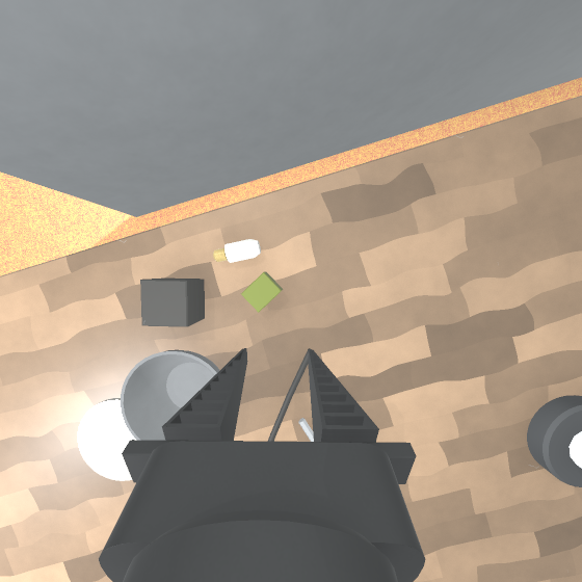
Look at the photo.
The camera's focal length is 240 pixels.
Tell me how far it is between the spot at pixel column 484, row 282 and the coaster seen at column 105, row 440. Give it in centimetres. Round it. 45 centimetres
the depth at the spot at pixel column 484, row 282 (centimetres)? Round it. 25 centimetres
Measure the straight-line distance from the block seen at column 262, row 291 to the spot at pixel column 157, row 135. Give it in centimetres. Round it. 62 centimetres
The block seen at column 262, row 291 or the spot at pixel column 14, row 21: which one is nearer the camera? the block seen at column 262, row 291
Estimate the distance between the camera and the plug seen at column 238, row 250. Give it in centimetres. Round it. 24 centimetres
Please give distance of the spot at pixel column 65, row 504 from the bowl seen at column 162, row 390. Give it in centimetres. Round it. 19 centimetres
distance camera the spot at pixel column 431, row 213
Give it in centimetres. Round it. 25 centimetres
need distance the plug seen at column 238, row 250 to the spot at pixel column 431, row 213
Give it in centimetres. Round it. 20 centimetres
